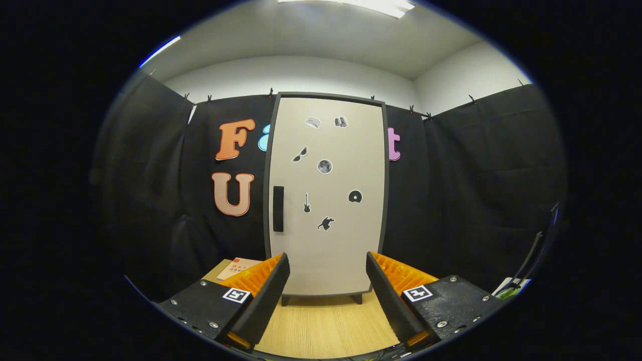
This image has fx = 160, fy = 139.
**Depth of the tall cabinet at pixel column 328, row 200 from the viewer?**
451 mm

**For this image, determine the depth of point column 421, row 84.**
1157 mm

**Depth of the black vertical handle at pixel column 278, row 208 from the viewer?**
422 mm

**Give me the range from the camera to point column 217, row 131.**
851 mm

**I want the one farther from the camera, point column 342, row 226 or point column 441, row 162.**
point column 441, row 162

